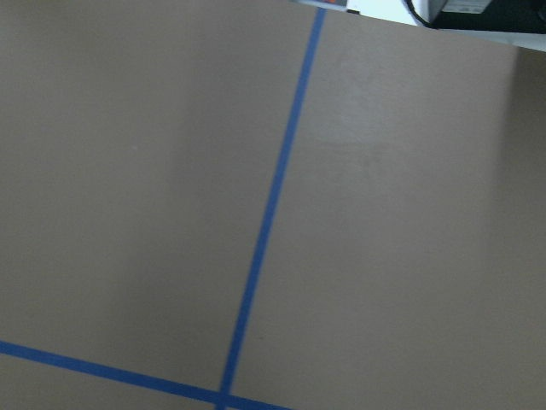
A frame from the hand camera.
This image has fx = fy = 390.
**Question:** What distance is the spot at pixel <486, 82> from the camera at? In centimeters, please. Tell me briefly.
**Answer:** Roughly 40.7 centimetres.

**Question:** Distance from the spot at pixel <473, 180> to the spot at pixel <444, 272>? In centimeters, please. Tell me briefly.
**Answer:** About 9.6 centimetres.

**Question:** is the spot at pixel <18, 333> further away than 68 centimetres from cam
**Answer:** No.

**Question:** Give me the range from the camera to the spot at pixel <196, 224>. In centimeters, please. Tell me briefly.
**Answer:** 37.7 centimetres or so.

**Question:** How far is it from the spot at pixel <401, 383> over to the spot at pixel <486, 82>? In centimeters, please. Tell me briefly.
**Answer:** Best guess: 31.0 centimetres.

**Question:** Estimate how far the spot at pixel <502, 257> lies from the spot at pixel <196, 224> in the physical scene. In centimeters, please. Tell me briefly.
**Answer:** Straight line: 29.1 centimetres.

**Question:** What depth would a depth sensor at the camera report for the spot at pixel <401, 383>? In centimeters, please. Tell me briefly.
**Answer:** 35.0 centimetres from the camera.

